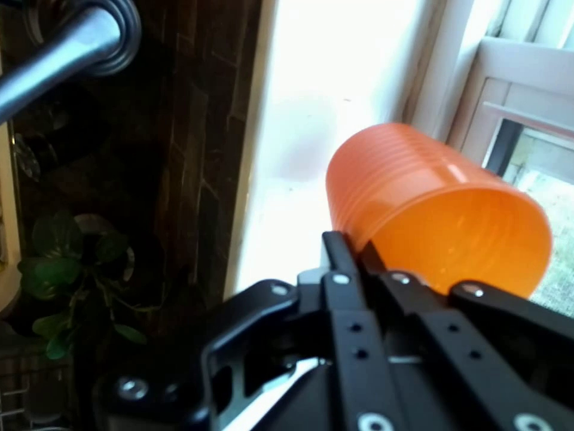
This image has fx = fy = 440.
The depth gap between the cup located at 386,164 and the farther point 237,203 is 3 in.
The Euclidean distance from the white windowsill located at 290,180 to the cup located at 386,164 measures 3 in.
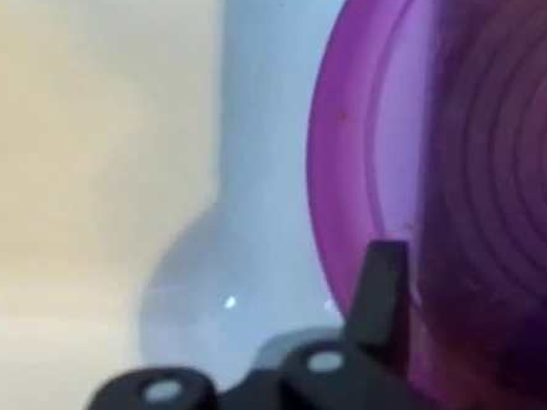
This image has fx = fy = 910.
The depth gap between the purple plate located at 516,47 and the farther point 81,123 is 9 in.
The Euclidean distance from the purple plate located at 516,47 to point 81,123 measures 11 in.
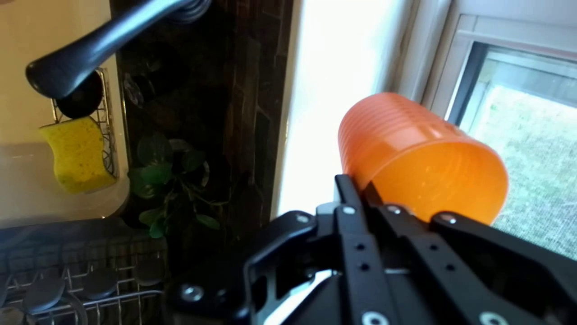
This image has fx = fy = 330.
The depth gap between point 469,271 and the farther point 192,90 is 16 in.
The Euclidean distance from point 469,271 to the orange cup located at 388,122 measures 4 in.
